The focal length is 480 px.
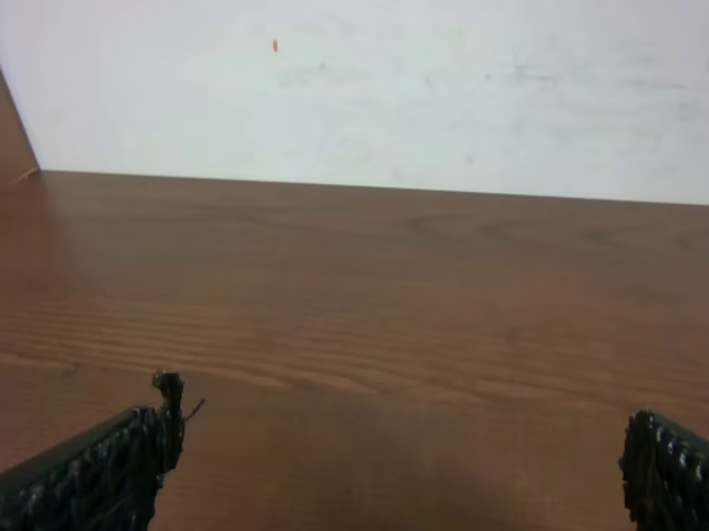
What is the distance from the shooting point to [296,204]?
1.922 feet

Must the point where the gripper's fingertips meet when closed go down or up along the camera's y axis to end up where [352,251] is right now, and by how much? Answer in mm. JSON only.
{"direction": "up", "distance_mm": 48}

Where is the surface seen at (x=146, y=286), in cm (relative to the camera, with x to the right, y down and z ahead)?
(-18.4, 1.9, 44.5)

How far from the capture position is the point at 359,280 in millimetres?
443

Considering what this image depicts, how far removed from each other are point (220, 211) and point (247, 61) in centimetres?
17.9

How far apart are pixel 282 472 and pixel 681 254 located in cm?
44.0

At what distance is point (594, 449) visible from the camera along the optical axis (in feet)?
0.907

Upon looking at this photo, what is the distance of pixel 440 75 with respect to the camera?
53.9 centimetres

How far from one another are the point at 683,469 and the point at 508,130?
1.761 ft

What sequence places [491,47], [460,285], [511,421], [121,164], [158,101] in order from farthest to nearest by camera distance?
[121,164] → [158,101] → [491,47] → [460,285] → [511,421]

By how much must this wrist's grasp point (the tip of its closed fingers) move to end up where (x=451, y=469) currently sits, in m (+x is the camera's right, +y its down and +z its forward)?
(0.048, 0.084, 0.176)

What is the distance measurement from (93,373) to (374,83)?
410 mm

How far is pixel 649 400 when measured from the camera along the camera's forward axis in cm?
30.5

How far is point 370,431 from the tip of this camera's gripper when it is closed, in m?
0.215

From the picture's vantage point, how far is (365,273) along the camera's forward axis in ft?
1.484

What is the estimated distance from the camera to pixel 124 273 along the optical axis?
0.466m

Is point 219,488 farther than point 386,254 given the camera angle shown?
No

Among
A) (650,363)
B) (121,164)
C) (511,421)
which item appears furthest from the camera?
(121,164)

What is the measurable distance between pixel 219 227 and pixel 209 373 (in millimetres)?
231

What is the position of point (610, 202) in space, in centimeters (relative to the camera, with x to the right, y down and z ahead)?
(32.0, -7.8, 57.0)

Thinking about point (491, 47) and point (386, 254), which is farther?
point (491, 47)

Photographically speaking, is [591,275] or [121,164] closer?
[591,275]

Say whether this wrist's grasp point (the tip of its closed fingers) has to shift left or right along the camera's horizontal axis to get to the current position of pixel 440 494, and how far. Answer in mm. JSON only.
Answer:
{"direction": "right", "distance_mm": 39}

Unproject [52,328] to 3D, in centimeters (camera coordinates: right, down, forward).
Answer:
(-23.7, 5.0, 40.0)

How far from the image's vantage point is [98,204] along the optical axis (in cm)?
60.3

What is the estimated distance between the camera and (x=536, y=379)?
0.327 meters

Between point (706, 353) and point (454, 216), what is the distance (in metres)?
0.287
